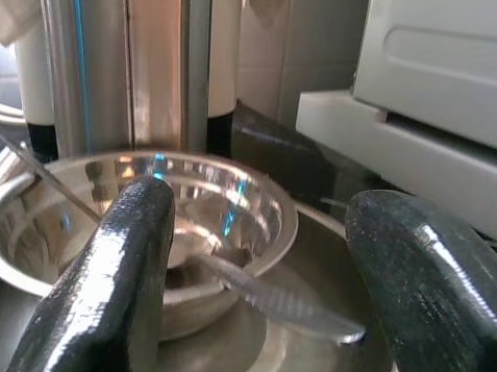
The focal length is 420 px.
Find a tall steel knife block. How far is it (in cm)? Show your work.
Position in the image: (125, 2)
Edges: (48, 48), (208, 48)
Size in the image = 208 − 48 = 160 px
Real size ≈ 10.5 cm
Depth = focal length × real size / size in the image = 420 × 10.5 / 160 = 27.6 cm
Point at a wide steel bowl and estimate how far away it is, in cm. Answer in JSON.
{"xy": [30, 231], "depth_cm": 20.1}
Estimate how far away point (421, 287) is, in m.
0.069
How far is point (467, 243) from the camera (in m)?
0.066
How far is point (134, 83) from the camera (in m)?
0.273
